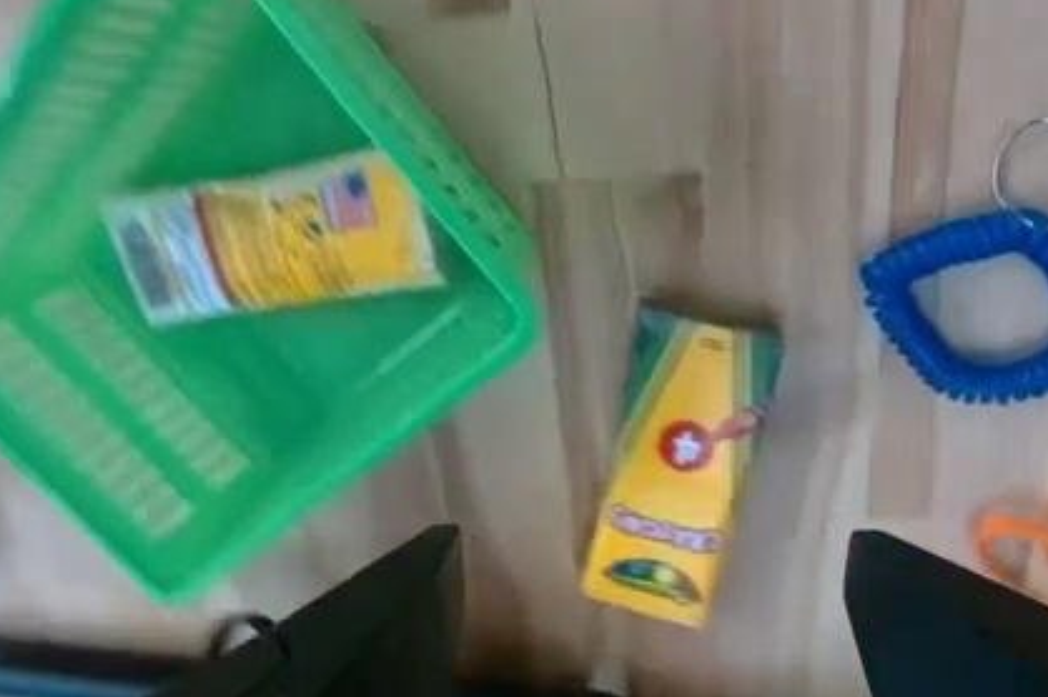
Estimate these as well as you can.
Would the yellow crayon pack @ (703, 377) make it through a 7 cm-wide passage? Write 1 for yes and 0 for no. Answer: 1
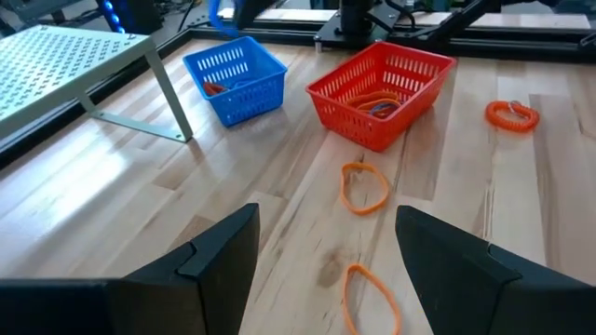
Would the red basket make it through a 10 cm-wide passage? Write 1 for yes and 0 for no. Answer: 0
